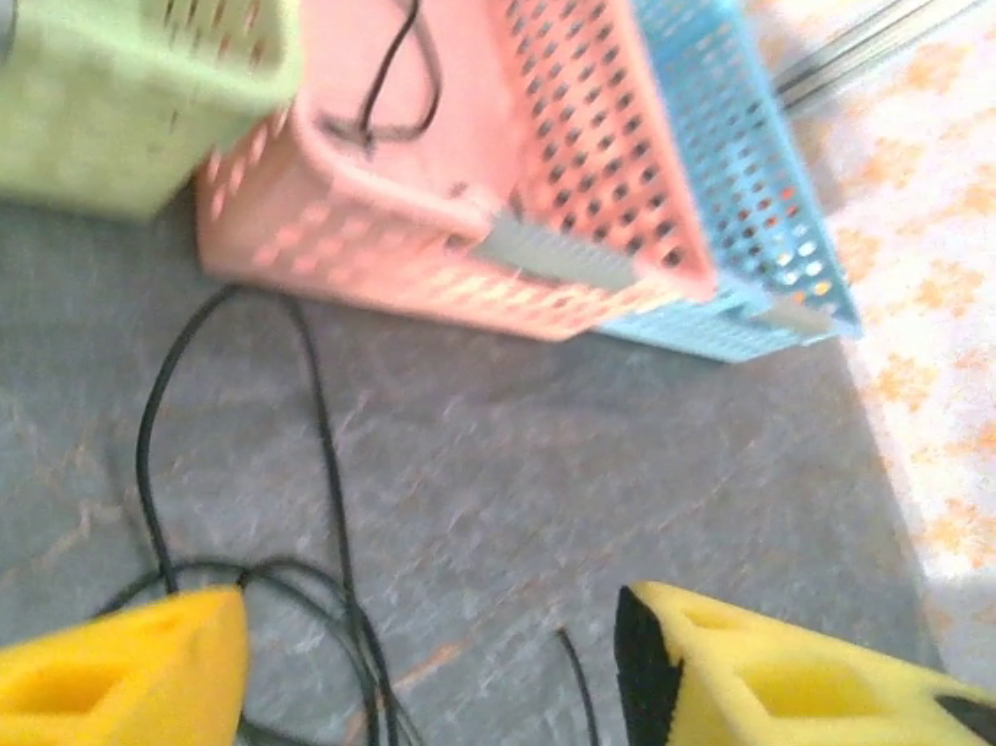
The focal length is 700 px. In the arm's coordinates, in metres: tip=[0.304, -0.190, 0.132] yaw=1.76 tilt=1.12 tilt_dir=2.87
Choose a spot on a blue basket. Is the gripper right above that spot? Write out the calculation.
Blue basket: at (805, 310)
Where the gripper would land: (106, 670)
Error right in the picture ≈ 0.298 m
Error up in the picture ≈ 0.185 m
Picture right, in the arm's axes = (cos(yaw), sin(yaw)) = (cos(1.76), sin(1.76)) = (-0.188, 0.982)
Picture up, in the arm's axes = (-sin(yaw), cos(yaw)) = (-0.982, -0.188)
Move = error right × picture right + error up × picture up = 0.298 × (-0.188, 0.982) + 0.185 × (-0.982, -0.188) = (-0.238, 0.258) m
Goal = tip + move = (0.304, -0.190) + (-0.238, 0.258) = (0.066, 0.068) m
Length of the move = √((-0.238)² + 0.258²) = 0.351 m
Lined up (within 0.02 m)? 0.351 ≥ 0.02, so no
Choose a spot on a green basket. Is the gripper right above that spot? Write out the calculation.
Green basket: at (153, 48)
Where the gripper would land: (106, 670)
Error right in the picture ≈ -0.044 m (as if seen from straight overhead; perspective puts the point's pixel right of the landing spot)
Error up in the picture ≈ 0.116 m
Picture right, in the arm's axes = (cos(yaw), sin(yaw)) = (cos(1.76), sin(1.76)) = (-0.188, 0.982)
Picture up, in the arm's axes = (-sin(yaw), cos(yaw)) = (-0.982, -0.188)
Move = error right × picture right + error up × picture up = -0.044 × (-0.188, 0.982) + 0.116 × (-0.982, -0.188) = (-0.106, -0.065) m
Goal = tip + move = (0.304, -0.190) + (-0.106, -0.065) = (0.198, -0.255) m
Length of the move = √((-0.106)² + (-0.065)²) = 0.124 m
Lined up (within 0.02 m)? 0.124 ≥ 0.02, so no
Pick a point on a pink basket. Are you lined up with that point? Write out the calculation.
Pink basket: at (549, 124)
Where the gripper would land: (106, 670)
Error right in the picture ≈ 0.169 m
Error up in the picture ≈ 0.281 m
Picture right, in the arm's axes = (cos(yaw), sin(yaw)) = (cos(1.76), sin(1.76)) = (-0.188, 0.982)
Picture up, in the arm's axes = (-sin(yaw), cos(yaw)) = (-0.982, -0.188)
Move = error right × picture right + error up × picture up = 0.169 × (-0.188, 0.982) + 0.281 × (-0.982, -0.188) = (-0.308, 0.113) m
Goal = tip + move = (0.304, -0.190) + (-0.308, 0.113) = (-0.004, -0.077) m
Length of the move = √((-0.308)² + 0.113²) = 0.328 m
Lined up (within 0.02 m)? 0.328 ≥ 0.02, so no
